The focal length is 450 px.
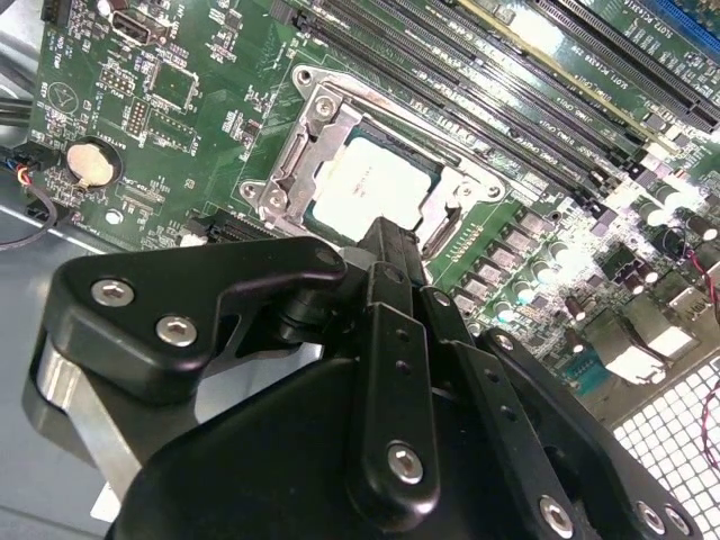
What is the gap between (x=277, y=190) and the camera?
0.652 feet

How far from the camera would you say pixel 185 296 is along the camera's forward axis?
7.7 cm

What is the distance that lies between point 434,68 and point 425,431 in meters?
0.147

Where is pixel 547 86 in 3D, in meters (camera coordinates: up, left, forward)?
(0.072, -0.075, 0.174)

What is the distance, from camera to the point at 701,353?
0.202 meters

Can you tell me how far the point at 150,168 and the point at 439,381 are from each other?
16.8 cm

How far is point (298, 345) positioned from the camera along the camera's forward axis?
0.360 feet

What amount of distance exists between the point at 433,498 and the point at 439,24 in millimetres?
161

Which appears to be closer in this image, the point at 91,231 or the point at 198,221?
the point at 198,221

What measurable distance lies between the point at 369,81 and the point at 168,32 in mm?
81

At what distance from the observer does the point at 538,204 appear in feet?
0.665

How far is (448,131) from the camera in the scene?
18.5 centimetres

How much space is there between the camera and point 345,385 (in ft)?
0.270

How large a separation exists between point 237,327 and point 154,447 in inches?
1.31

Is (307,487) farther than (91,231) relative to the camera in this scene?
No

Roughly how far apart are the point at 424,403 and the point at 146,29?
0.536 feet

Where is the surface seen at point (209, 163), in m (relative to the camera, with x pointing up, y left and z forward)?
(0.047, 0.067, 0.200)

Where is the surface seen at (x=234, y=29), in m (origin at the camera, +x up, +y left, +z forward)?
(0.092, 0.048, 0.170)

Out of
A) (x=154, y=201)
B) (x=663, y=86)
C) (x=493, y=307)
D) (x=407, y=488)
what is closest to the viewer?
(x=407, y=488)

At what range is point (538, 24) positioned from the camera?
16.3 centimetres

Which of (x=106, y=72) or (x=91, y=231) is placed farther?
(x=91, y=231)

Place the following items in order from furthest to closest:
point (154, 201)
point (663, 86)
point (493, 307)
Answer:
point (493, 307), point (154, 201), point (663, 86)

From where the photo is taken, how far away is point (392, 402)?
73 millimetres
